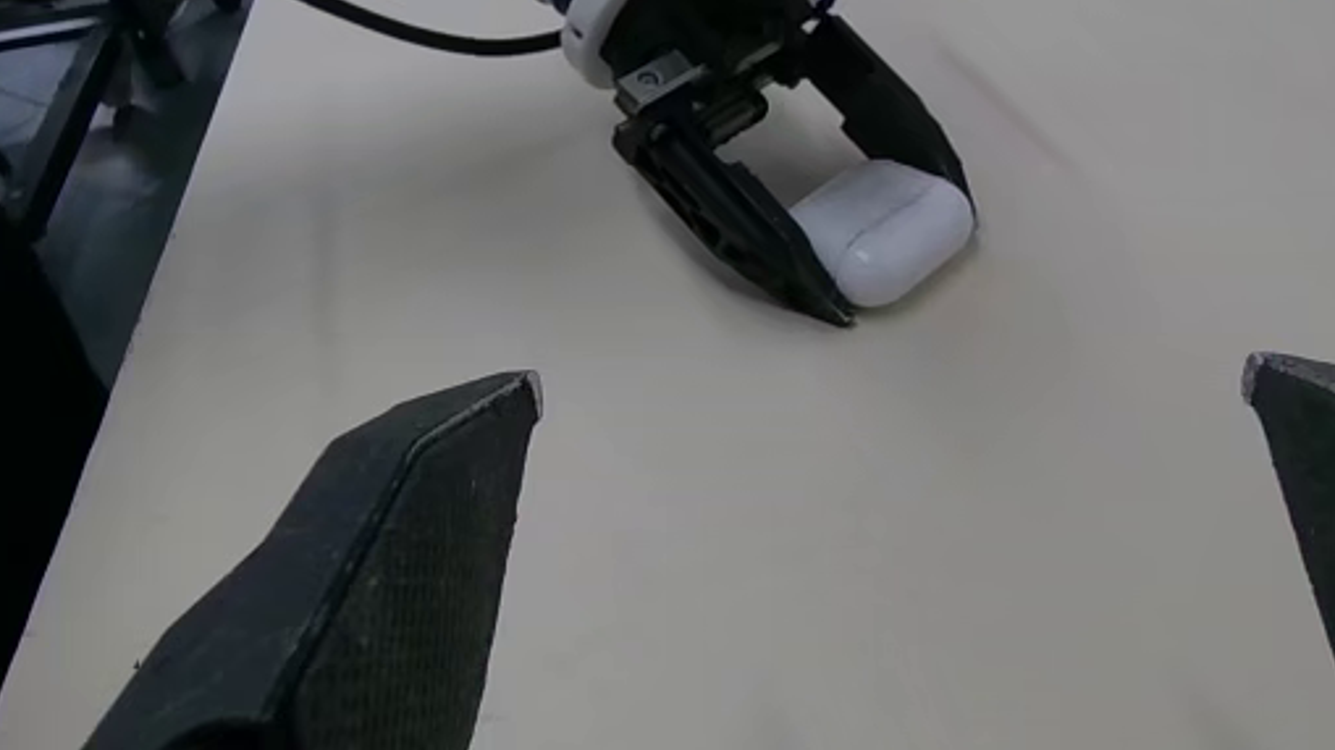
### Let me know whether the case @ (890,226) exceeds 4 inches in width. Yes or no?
No.

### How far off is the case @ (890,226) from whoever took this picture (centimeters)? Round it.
Approx. 31 centimeters.

